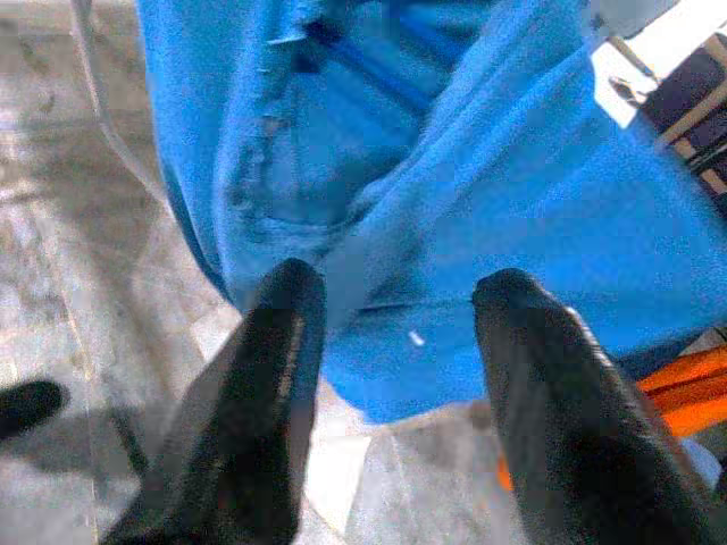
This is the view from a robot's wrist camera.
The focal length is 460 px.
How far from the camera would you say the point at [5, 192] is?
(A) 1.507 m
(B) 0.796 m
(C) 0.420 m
(B) 0.796 m

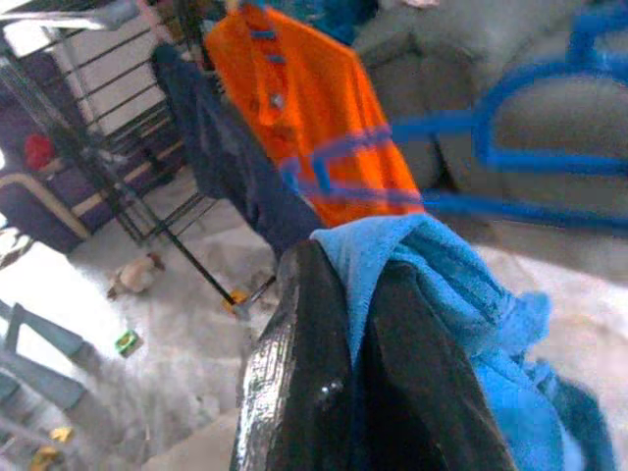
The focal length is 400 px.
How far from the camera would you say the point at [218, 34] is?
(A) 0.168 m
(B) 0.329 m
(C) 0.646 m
(C) 0.646 m

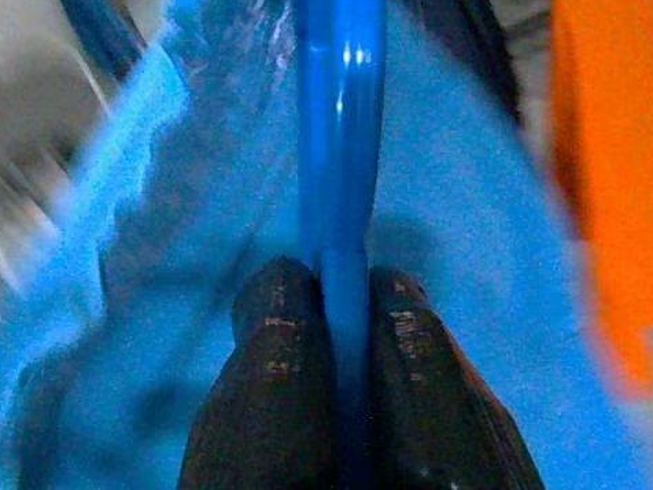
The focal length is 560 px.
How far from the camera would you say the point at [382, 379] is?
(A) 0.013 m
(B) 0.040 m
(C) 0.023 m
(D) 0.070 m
(D) 0.070 m

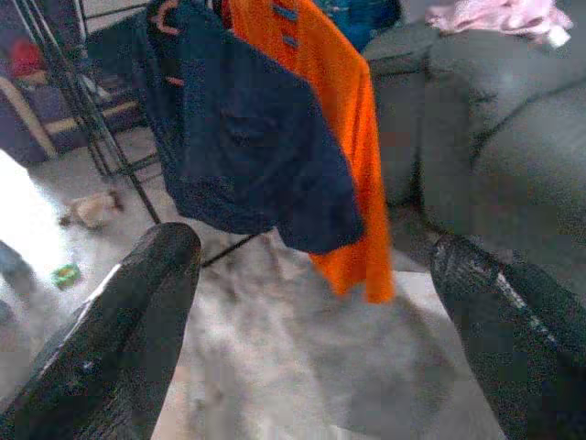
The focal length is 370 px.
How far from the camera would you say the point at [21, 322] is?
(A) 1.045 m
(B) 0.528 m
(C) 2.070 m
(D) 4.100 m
(A) 1.045 m

